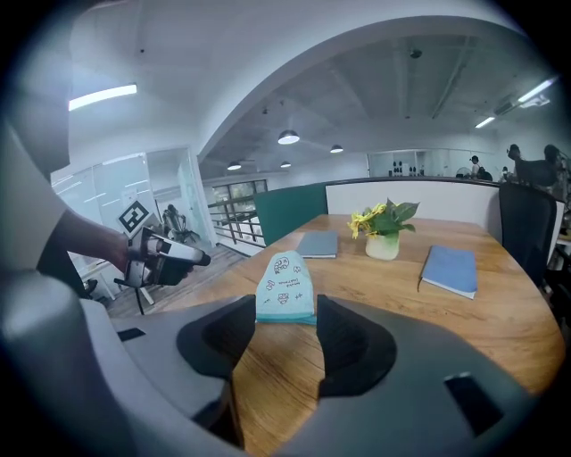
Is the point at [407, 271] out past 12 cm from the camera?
Yes.
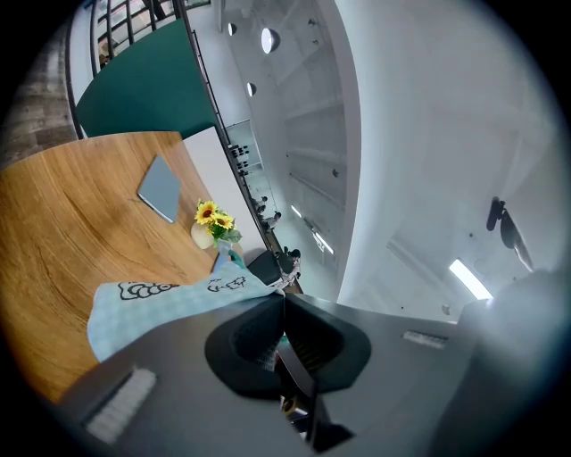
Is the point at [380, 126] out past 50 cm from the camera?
Yes.
